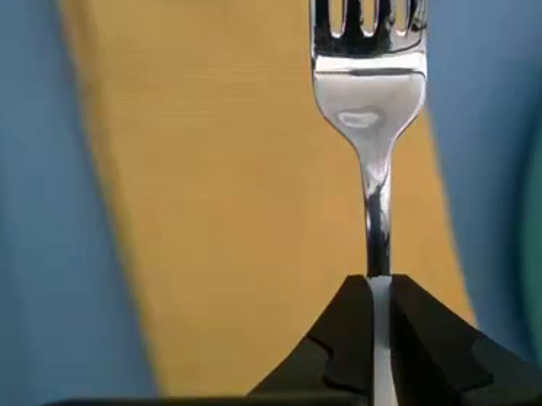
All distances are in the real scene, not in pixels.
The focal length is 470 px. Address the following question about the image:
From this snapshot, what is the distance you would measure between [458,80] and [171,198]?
0.14m

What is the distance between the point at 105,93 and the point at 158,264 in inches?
2.04

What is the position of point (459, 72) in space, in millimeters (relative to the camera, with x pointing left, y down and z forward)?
(-87, -61, 210)

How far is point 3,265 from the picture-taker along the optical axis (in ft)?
0.44

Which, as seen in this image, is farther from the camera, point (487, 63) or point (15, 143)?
point (487, 63)

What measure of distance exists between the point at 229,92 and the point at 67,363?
95 millimetres

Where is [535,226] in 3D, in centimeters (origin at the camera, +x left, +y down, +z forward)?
(-11.8, 1.0, 19.8)

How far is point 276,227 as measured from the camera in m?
0.16

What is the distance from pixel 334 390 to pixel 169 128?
0.11 meters

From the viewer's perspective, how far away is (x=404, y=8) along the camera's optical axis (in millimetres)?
91

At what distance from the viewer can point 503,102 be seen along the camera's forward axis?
0.733 feet

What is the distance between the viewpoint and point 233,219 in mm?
156

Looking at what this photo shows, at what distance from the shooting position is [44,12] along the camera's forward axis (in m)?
0.14

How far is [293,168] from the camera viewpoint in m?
0.17

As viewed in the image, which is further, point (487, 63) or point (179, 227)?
point (487, 63)

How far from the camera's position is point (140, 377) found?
0.15 m

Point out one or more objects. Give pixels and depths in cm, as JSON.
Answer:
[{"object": "fork", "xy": [366, 44], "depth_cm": 9.2}]

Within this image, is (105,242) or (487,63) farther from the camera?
(487,63)
